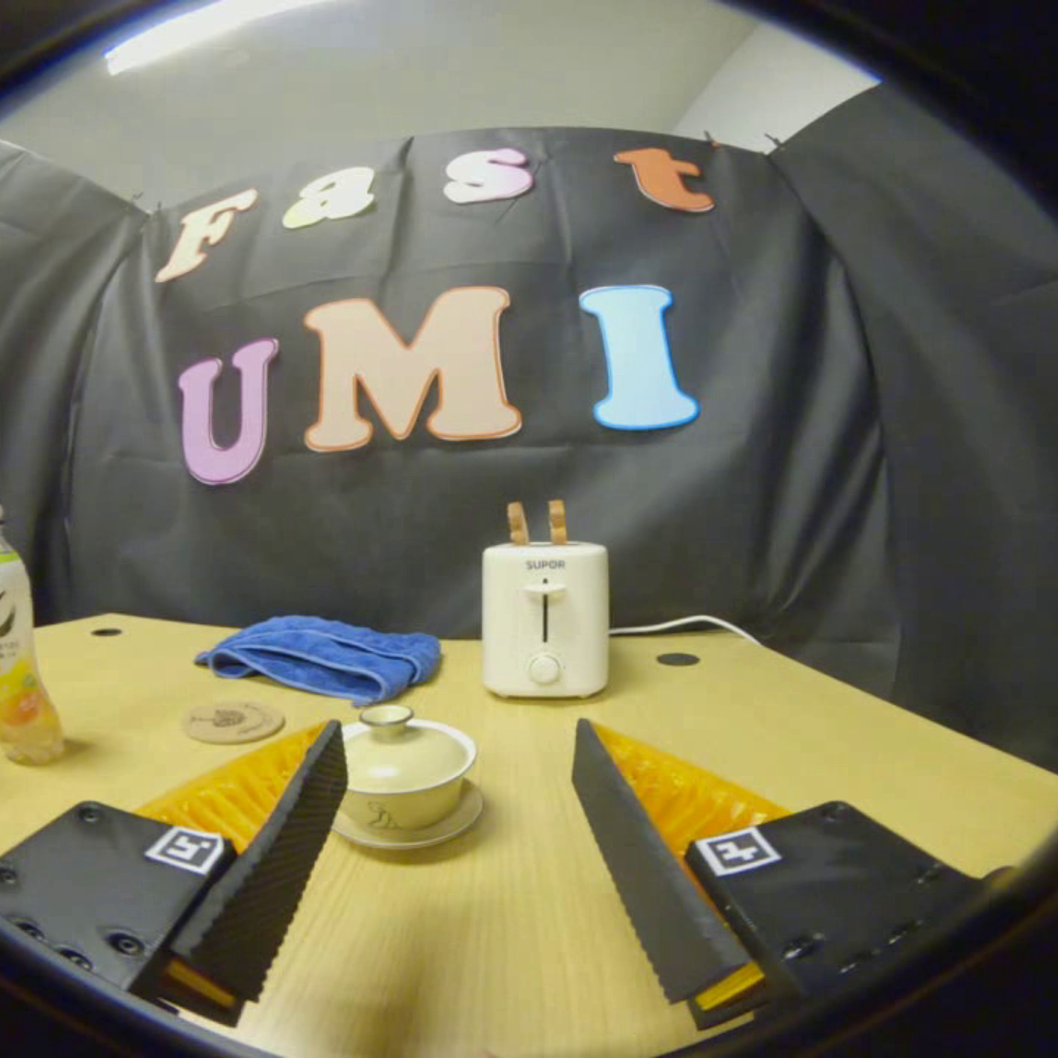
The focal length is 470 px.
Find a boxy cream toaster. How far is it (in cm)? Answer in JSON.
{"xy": [547, 578], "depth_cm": 43.5}
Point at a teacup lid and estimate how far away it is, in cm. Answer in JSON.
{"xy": [409, 754], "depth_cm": 20.7}
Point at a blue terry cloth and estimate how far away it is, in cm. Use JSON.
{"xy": [350, 663], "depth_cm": 46.4}
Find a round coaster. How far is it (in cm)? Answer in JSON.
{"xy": [227, 722], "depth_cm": 34.4}
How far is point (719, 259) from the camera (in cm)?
64.2
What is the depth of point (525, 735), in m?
0.357
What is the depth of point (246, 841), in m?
0.071
